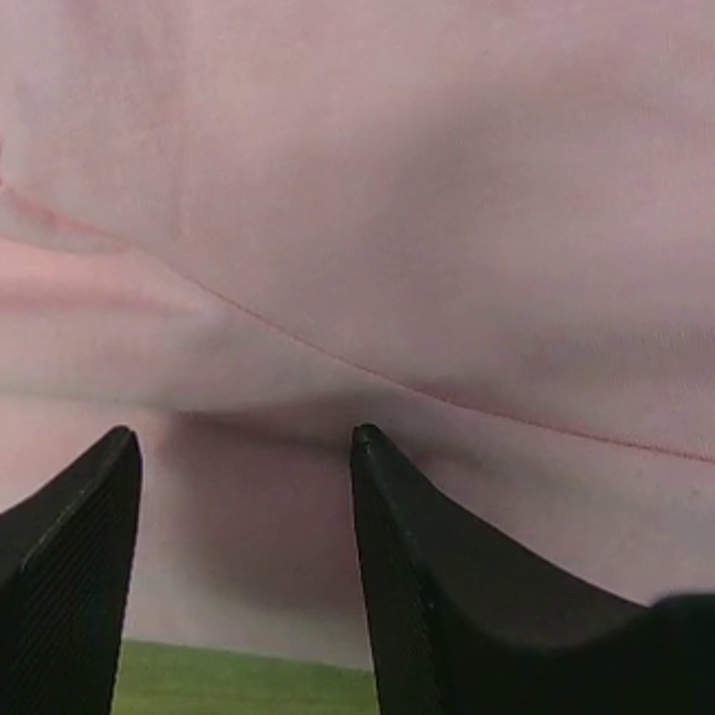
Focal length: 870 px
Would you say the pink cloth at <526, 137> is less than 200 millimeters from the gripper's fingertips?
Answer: Yep
